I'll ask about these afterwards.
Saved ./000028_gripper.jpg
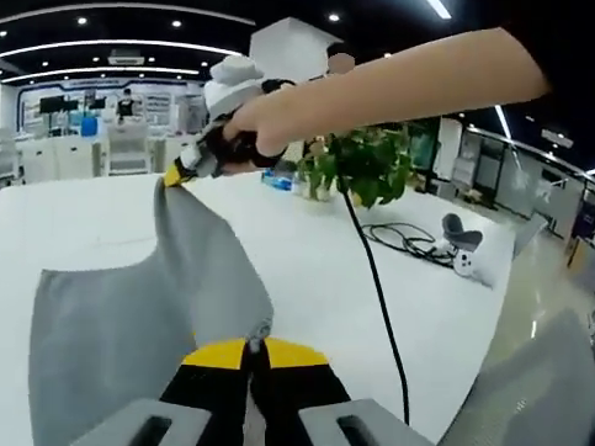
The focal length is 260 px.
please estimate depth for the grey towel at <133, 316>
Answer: Depth: 0.279 meters.
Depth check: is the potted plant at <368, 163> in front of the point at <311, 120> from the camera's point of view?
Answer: Nope
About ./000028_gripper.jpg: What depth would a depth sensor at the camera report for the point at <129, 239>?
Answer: Roughly 0.455 meters.
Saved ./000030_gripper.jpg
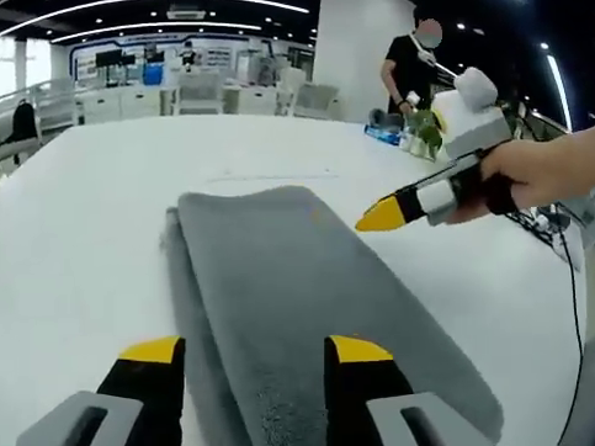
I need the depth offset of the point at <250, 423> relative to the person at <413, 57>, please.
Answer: Estimated -1.233 meters.
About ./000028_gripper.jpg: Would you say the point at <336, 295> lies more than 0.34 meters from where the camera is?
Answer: Yep
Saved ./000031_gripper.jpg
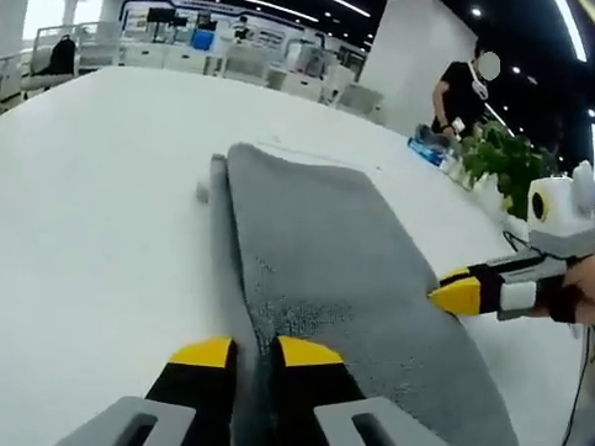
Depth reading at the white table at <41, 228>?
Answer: Approximately 0.112 meters.
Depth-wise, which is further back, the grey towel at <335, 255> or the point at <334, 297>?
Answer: Farther: the grey towel at <335, 255>
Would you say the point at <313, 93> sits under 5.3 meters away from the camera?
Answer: Yep
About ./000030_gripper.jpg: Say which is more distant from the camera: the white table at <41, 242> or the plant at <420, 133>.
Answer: the plant
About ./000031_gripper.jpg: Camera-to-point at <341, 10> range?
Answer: 4.294 meters.
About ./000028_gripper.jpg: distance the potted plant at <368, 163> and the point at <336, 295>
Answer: Somewhere around 0.448 meters.
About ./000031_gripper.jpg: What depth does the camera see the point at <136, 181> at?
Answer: 0.191 meters or so.
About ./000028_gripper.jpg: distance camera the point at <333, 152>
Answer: It's 0.791 meters away.
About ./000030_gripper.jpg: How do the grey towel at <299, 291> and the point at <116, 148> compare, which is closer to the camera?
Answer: The nearer one is the grey towel at <299, 291>.
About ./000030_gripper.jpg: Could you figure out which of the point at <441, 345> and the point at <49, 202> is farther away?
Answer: The more distant is the point at <49, 202>.
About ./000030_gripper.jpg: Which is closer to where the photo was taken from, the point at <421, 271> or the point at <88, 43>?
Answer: Should be the point at <421, 271>.
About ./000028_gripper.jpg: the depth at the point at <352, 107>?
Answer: I'd estimate 0.198 meters.
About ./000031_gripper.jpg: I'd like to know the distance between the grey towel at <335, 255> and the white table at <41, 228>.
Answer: approx 0.205 meters
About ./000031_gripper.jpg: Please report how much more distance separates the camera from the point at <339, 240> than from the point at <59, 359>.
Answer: The point at <339, 240> sits 0.113 meters further back.
